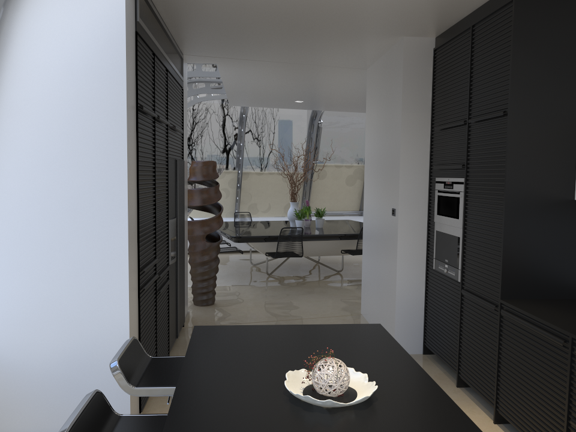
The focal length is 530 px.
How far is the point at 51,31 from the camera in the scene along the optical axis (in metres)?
3.08

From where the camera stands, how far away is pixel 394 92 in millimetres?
5044

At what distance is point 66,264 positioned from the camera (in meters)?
3.19

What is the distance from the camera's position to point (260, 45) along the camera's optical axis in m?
5.13

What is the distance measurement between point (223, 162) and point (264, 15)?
714cm

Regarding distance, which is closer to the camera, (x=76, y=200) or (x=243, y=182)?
(x=76, y=200)

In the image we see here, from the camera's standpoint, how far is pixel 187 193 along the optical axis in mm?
6082

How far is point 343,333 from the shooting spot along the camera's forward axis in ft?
8.88

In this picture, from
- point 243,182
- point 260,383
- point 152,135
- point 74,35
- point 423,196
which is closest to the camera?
point 260,383

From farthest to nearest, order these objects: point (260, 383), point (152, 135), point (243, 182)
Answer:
point (243, 182) > point (152, 135) > point (260, 383)

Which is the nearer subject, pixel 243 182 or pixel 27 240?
pixel 27 240

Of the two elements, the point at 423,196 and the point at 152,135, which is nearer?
the point at 152,135

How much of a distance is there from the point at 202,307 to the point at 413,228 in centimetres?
300

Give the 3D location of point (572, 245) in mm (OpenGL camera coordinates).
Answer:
(1883, -193, -3542)

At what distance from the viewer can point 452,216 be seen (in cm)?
432

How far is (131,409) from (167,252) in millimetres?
1598

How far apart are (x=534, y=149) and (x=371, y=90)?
2.82 metres

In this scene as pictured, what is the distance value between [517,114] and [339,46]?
2.19 m

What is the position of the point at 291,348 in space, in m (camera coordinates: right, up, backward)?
(0.02, -0.62, -2.47)

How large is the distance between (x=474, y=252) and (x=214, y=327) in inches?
83.6

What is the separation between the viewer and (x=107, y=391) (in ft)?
10.7

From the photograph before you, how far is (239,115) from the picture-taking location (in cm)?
1092

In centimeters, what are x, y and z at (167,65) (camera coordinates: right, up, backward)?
(-103, 129, -456)
